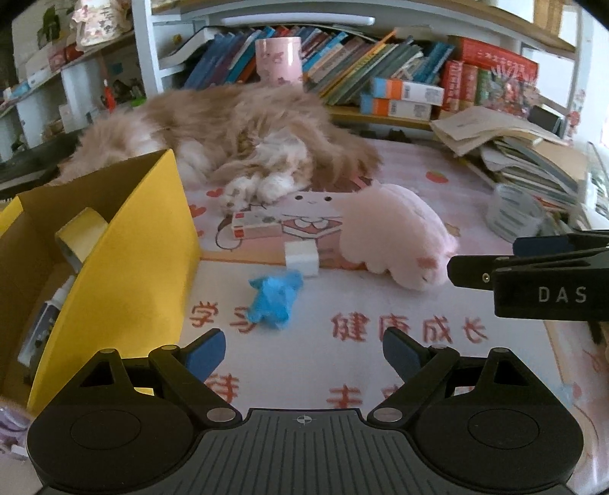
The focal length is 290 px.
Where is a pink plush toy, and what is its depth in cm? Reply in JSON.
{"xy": [392, 231], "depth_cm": 21.8}
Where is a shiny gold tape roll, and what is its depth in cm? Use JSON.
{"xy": [79, 236], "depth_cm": 18.7}
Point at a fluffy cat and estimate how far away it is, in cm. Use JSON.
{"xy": [257, 138], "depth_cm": 35.6}
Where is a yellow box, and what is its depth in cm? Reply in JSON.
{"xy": [125, 301], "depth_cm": 13.9}
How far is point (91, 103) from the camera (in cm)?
64.0
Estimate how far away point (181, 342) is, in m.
0.211
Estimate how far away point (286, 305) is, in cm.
21.7
